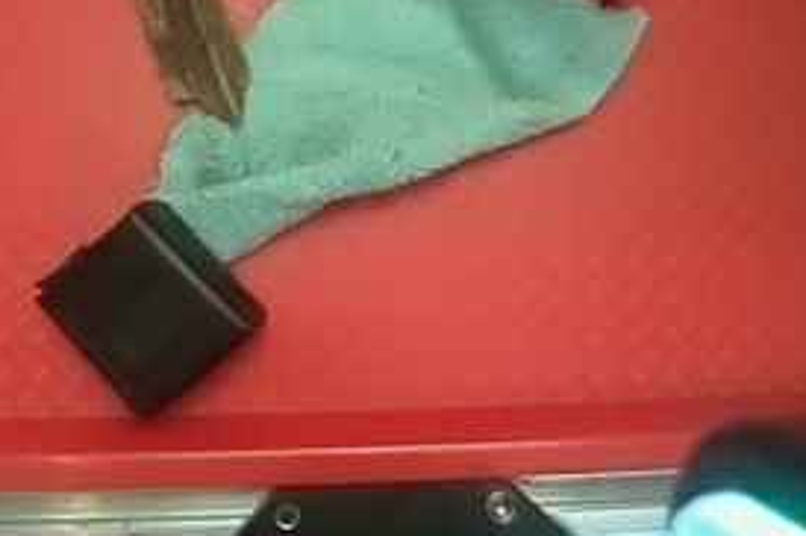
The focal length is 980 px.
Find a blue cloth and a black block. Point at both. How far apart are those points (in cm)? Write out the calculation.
Blue cloth: at (413, 80), depth ≈ 28.3 cm
Black block: at (151, 307), depth ≈ 26.5 cm
Offset across the image ≈ 9.7 cm
Depth offset = 28.3 − 26.5 = 1.8 cm
Total distance = √(offset across the image² + depth offset²) = √(9.7² + 1.8²) = 9.9 cm
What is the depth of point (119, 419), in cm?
28.4
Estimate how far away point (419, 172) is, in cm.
27.6
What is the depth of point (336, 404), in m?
0.285
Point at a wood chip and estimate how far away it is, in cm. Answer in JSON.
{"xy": [180, 10], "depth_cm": 28.0}
